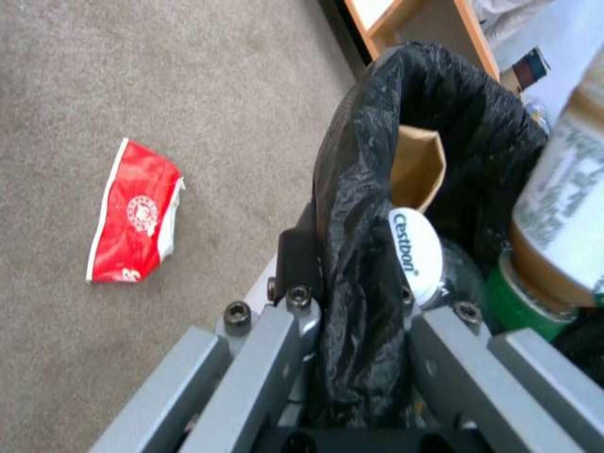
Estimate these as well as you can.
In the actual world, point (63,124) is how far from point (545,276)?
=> 0.525 meters.
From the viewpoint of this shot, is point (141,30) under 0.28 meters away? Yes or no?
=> No.
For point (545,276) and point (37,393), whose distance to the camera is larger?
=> Point (37,393).
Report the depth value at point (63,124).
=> 0.409 meters.
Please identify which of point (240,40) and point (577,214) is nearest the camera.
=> Point (577,214).
